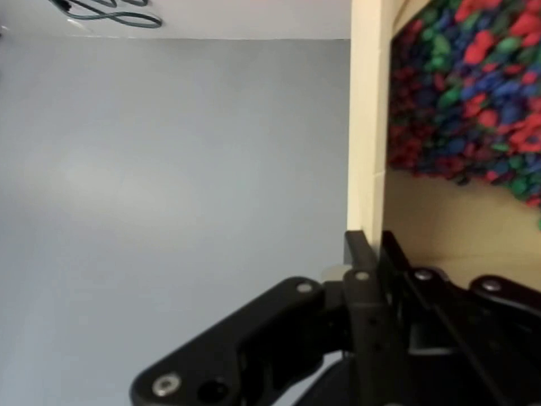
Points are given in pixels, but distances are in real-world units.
how far is it the spot at pixel 82,230 to the spot at pixel 320,88
Round it. Tell me briefly.
About 0.9m apart.

How far is the spot at pixel 46,101 located from the spot at pixel 109,243? Round it. Tell me briefly.
Around 1.1m, point to point.

What is the distance between the spot at pixel 290,51 and the spot at pixel 55,247, measured point to point? Round it. Answer in a sentence.
I'd say 1.1m.

quick check: the spot at pixel 109,243 or the spot at pixel 120,45 closer to cam? Answer in a sentence.
The spot at pixel 109,243 sits closer.

The spot at pixel 320,88 or the spot at pixel 55,247, which one's closer? Tell me briefly.
the spot at pixel 320,88

